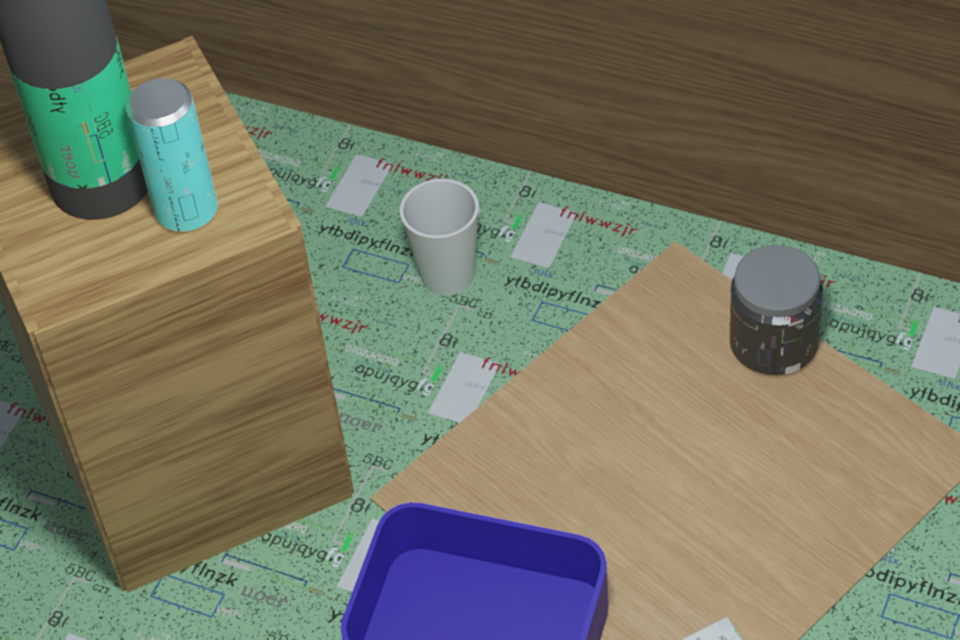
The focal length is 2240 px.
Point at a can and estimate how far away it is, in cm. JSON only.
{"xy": [172, 154], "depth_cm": 178.5}
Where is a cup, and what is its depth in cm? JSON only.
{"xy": [442, 233], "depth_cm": 231.6}
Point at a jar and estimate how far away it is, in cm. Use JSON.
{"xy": [775, 310], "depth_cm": 213.0}
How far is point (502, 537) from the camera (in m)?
2.053
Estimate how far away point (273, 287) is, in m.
1.891
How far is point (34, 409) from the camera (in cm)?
225.2
